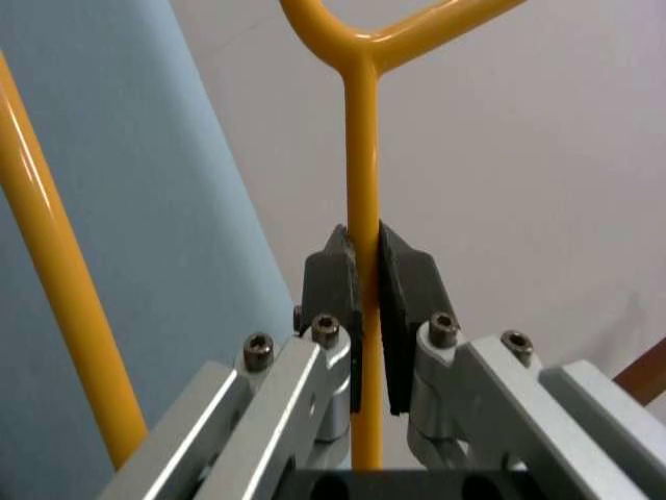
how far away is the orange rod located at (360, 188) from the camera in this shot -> Approximately 121 millimeters.
